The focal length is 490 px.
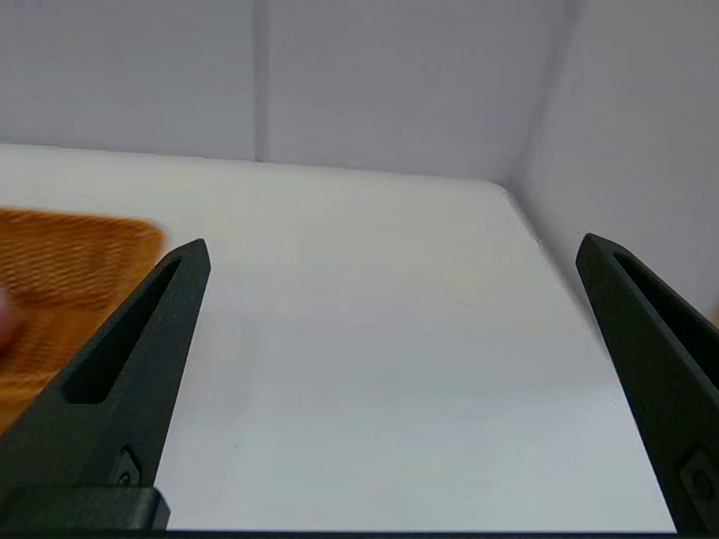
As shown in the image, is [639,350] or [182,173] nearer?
[639,350]

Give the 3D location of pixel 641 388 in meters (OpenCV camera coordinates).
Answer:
(0.056, 0.024, 0.097)

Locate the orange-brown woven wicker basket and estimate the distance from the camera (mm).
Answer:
[55,239], 369 mm

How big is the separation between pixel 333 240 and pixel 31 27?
44.5 centimetres

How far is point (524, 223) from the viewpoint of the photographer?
0.608m

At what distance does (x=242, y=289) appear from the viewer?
0.437 m

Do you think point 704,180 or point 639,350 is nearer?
point 639,350

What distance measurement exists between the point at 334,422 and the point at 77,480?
0.894ft

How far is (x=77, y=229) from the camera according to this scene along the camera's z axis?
368mm

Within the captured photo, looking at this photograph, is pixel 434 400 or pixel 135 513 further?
pixel 434 400

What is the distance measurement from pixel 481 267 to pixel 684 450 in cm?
43.3

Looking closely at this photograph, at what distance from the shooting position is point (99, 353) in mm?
86

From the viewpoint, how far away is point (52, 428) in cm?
7.1

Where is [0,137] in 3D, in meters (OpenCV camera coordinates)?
(-0.487, -0.179, 0.639)

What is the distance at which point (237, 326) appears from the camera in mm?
394

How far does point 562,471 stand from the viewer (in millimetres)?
312

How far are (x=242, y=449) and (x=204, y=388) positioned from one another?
0.195 ft

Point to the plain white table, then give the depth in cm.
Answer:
[361,336], 40.0 cm

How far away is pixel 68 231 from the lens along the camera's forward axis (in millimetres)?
368
